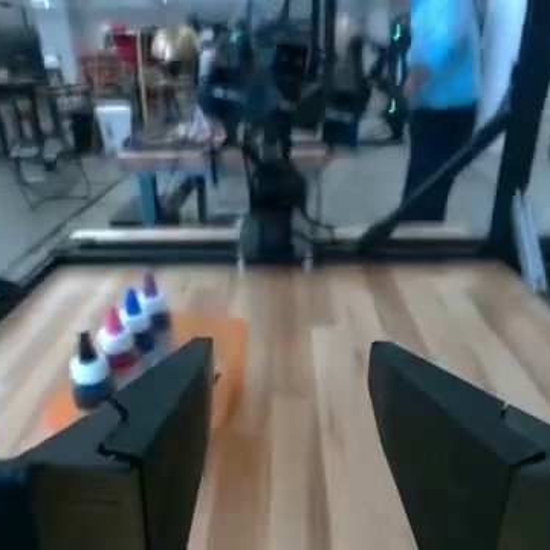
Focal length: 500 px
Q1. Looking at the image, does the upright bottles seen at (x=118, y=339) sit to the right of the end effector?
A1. nope

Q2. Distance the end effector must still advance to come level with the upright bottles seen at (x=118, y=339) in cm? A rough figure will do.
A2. about 28 cm

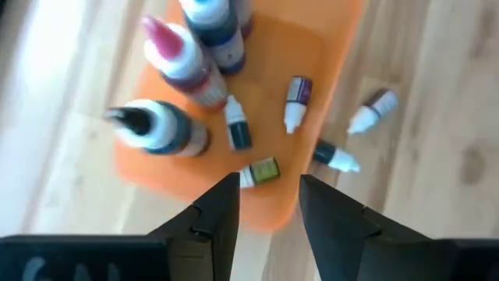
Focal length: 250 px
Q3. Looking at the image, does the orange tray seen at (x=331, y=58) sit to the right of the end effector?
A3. yep

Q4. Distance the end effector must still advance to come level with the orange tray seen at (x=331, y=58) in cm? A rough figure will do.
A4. about 15 cm

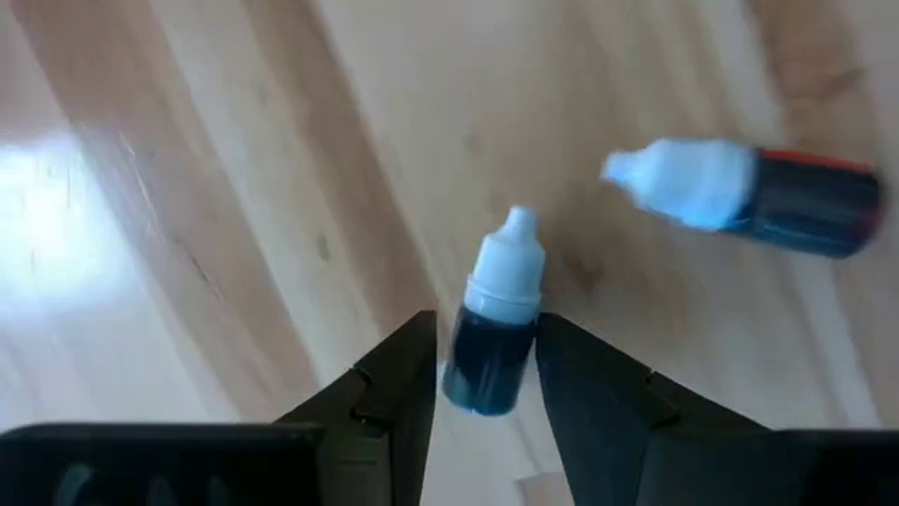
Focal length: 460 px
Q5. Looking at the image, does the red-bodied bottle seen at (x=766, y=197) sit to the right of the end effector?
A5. yep

